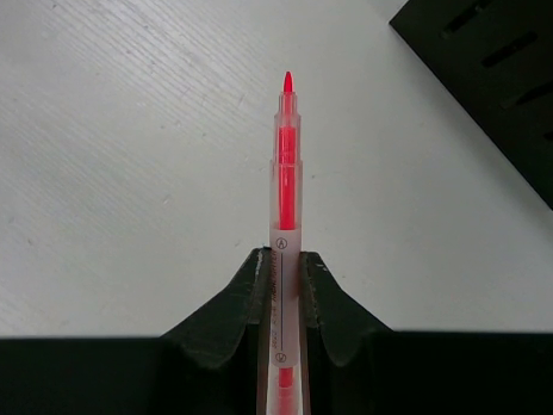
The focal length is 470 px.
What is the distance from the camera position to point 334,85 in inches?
12.77

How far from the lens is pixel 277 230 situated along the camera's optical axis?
0.468 feet

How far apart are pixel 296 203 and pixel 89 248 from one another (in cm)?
19.8

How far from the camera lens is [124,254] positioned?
11.71 inches

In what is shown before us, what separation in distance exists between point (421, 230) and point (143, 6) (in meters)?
0.24

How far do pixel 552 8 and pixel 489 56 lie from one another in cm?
5.6

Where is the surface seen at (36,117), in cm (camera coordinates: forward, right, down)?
(29.2, -15.0, -5.6)

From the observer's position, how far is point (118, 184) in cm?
29.9

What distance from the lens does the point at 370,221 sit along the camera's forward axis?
324 millimetres

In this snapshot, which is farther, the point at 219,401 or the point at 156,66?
the point at 156,66

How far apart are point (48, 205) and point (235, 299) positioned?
0.23 metres

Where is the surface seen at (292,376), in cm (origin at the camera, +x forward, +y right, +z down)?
(15.9, 0.5, 5.7)

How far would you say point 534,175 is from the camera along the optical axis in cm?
33.2

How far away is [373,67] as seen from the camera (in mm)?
330

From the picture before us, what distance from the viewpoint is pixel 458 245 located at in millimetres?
334

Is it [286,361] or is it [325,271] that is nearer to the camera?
[325,271]

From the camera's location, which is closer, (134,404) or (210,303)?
(134,404)
